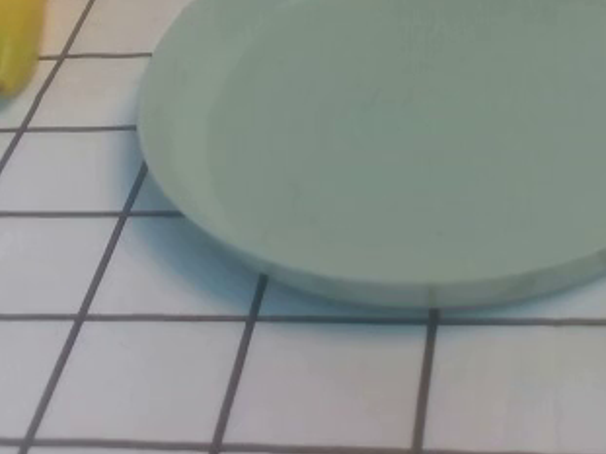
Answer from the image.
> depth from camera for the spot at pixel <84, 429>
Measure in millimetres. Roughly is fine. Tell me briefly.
Roughly 301 mm.
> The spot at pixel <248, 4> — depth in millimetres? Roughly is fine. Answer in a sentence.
I'd say 408 mm.
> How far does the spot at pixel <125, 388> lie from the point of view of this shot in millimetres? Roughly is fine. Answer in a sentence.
Its depth is about 308 mm.
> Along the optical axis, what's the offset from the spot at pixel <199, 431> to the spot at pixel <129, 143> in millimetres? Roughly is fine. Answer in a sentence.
The spot at pixel <129, 143> sits 88 mm further back.
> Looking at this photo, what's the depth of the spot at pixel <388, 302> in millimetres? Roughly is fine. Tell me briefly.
Depth: 301 mm.
